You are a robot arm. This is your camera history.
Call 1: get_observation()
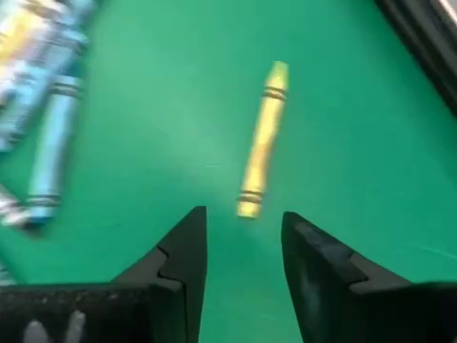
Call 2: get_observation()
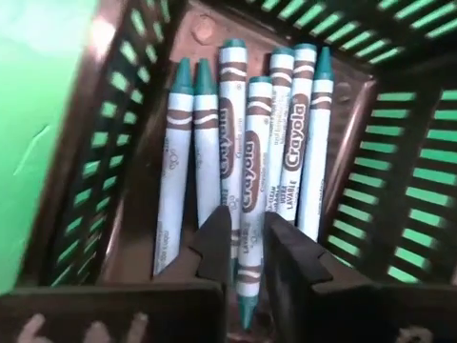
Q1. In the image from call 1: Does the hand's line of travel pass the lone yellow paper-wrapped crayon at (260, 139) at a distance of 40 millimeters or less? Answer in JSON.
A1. {"estimate": true}

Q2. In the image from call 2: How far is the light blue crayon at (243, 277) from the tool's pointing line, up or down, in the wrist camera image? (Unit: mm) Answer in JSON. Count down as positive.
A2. {"down_mm": 17}

